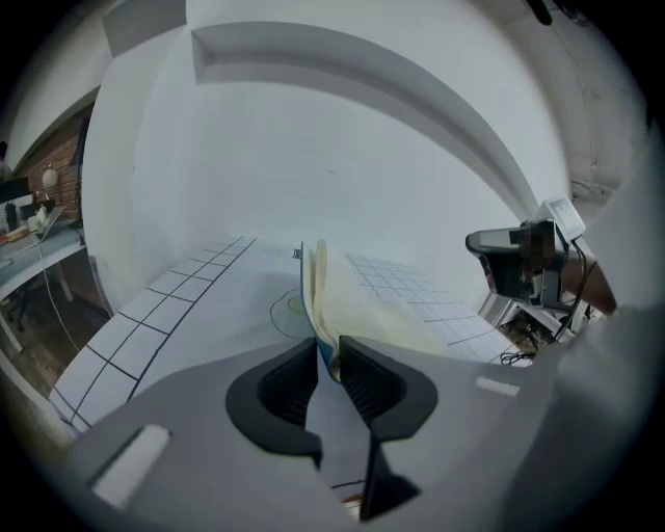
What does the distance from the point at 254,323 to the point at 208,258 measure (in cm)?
25.0

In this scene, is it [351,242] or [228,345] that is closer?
[228,345]

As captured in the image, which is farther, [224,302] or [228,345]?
[224,302]

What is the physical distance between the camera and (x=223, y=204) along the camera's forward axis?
0.463 metres

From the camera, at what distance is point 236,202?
47.0cm

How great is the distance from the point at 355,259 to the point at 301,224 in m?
0.232

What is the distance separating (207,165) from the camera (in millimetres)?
397

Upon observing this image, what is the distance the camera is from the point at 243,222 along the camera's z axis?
50.3cm

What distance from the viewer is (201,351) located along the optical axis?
12.9cm

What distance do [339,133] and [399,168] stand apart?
26.0 cm

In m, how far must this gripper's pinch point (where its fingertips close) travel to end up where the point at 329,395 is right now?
0.081

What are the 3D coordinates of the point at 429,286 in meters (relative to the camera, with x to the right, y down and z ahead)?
(0.338, 0.077, 0.491)

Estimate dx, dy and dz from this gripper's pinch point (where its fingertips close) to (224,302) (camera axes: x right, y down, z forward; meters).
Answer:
(-0.175, 0.007, 0.102)

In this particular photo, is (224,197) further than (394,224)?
No

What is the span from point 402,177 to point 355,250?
35.1cm

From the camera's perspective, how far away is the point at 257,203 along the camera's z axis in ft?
1.598

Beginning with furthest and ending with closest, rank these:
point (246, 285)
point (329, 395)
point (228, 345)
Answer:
1. point (246, 285)
2. point (228, 345)
3. point (329, 395)

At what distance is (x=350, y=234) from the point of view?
59.5cm

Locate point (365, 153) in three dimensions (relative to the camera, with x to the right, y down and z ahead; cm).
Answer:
(11.6, -39.3, 48.2)

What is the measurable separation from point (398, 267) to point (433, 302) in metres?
0.243

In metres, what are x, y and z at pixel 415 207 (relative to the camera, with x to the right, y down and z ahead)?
(0.349, -0.240, 0.597)

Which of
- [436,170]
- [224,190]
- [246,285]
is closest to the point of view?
[246,285]

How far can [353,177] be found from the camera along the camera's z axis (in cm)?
51.1

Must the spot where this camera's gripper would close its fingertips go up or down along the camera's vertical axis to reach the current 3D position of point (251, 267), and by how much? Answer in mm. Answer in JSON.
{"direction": "up", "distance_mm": 45}

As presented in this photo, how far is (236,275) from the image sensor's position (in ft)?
0.946

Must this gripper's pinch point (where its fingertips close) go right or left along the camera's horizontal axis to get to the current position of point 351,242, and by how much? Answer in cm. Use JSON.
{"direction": "right", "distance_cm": 6.8}

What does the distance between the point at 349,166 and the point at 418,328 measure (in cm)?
52.6
